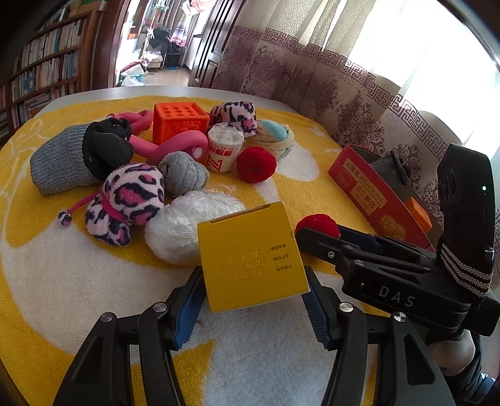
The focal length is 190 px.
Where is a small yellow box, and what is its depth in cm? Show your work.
Pixel: (250, 256)
Endpoints: (202, 269), (297, 245)
Apparent span = √((297 − 202)² + (269 − 245)²) = 98 px
Physical span ≈ 4.6 cm
Depth = focal length × physical span / apparent span = 190 × 4.6 / 98 = 8.9 cm
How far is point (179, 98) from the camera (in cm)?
32.9
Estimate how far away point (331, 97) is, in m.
0.442
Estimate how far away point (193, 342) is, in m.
0.093
